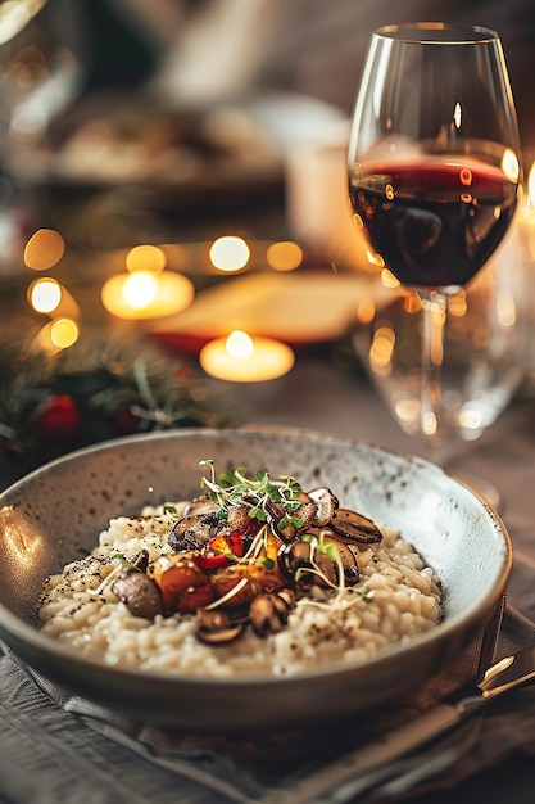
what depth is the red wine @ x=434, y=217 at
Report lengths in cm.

70.0

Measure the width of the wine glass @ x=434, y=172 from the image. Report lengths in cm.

8.1

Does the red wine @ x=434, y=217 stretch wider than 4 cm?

yes

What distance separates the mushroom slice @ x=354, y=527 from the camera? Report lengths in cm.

62.7

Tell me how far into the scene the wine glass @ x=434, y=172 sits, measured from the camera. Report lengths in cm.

70.3

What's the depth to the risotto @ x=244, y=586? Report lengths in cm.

57.5

